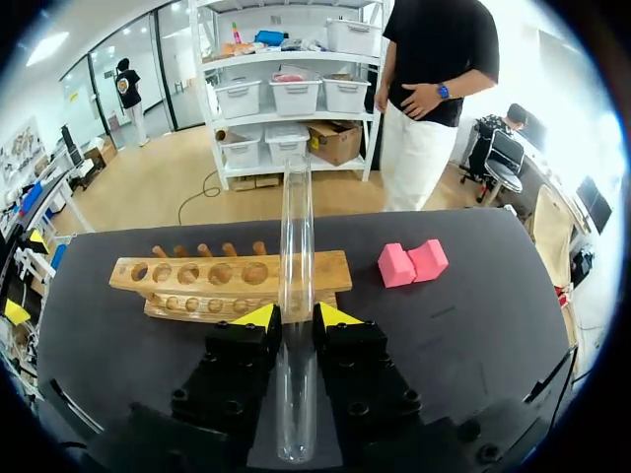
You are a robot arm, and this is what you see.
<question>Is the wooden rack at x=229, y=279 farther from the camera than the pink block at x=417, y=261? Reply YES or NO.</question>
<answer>NO.</answer>
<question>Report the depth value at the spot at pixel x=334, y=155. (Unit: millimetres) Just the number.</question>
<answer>1425</answer>
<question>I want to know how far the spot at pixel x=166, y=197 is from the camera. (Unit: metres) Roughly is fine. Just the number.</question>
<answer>1.57</answer>
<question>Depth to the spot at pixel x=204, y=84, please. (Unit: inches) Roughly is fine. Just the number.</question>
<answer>37</answer>
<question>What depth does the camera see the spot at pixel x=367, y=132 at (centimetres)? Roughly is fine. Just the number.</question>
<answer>145</answer>
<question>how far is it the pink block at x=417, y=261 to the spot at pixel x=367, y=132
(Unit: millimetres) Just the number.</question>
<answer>1492</answer>
